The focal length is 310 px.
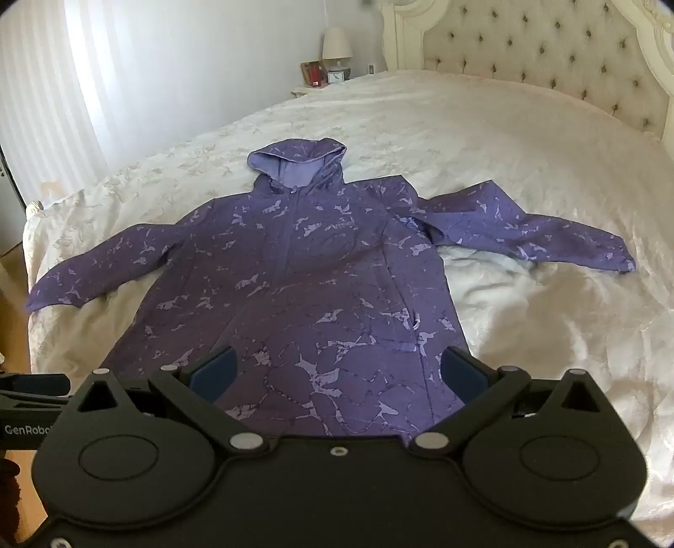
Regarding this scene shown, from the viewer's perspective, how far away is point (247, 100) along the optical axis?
152.7 cm

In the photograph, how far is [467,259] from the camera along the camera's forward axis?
0.409 meters

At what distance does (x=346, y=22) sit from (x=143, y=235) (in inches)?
72.33

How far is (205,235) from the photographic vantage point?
495 millimetres

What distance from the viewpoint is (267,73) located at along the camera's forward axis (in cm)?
151.2

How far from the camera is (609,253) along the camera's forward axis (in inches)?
14.07

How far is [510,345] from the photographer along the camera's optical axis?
11.97 inches

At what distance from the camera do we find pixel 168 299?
0.397 metres

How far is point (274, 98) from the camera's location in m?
1.631

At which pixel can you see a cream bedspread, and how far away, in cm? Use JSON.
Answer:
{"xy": [526, 169], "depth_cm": 59.1}

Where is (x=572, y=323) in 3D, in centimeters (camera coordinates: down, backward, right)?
(4.7, -27.1, 25.1)

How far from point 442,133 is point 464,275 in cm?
55.3

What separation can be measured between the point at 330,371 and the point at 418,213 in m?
0.310

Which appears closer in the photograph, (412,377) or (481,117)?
(412,377)

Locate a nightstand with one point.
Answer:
(303,91)

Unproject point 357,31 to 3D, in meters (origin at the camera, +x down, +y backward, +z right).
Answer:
(-1.507, -1.458, 0.096)

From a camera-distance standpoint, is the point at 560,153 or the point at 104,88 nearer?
the point at 560,153

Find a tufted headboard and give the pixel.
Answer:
(547, 47)

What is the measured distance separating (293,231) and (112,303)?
1.108 feet

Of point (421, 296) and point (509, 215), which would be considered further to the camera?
point (509, 215)
